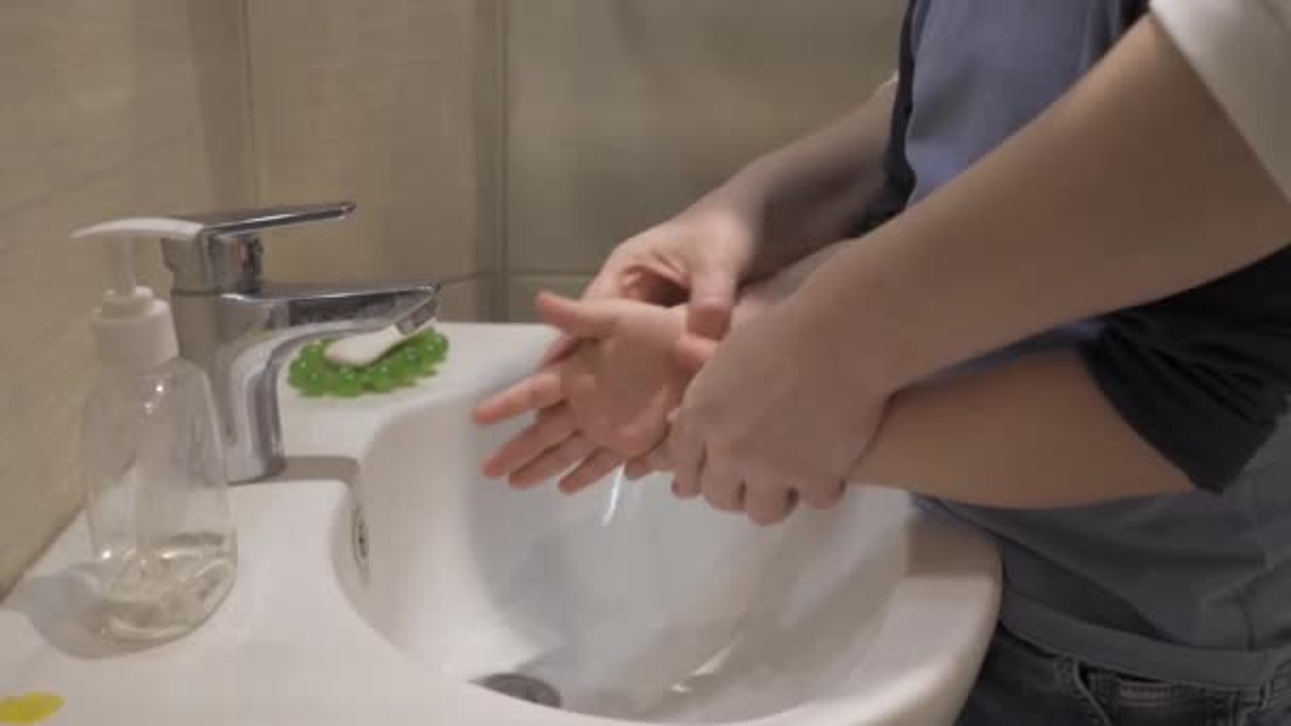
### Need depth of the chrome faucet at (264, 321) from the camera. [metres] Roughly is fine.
0.84

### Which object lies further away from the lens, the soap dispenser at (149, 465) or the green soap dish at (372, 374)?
green soap dish

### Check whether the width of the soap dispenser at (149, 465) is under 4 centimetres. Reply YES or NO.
NO

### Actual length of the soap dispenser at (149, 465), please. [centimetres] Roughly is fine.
18

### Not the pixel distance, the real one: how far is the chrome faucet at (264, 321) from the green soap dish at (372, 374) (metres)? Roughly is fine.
0.16

